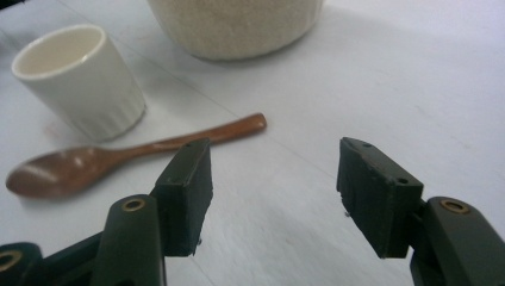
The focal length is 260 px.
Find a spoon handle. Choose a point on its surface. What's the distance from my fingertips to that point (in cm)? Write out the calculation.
Where the fingertips would meet: at (272, 157), depth: about 11.2 cm
Spoon handle: at (251, 124), depth: about 19.5 cm
Forward = object depth - fingertip depth = 19.5 - 11.2 = 8.3 cm
Right of the fingertips: about -0.9 cm
Down from the fingertips: about -2.0 cm
Distance = sqrt(forward^2 + right^2 + down^2) = sqrt(8.3^2 + (-0.9)^2 + (-2.0)^2) = 8.6 cm
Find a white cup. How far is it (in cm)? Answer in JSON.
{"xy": [70, 68], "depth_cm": 15.9}
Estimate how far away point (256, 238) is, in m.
0.148
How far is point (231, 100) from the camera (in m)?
0.220
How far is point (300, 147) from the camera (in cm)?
18.1
